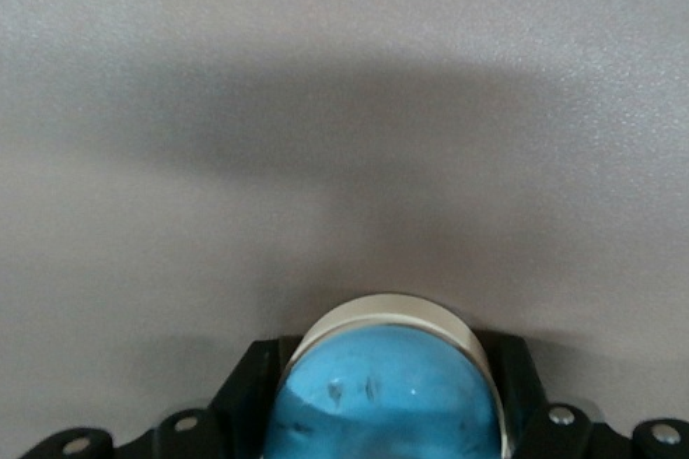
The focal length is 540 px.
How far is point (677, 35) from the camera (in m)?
0.137
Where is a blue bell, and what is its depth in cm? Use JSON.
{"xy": [388, 414], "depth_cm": 11.7}
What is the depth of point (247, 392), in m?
0.127
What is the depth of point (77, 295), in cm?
15.7
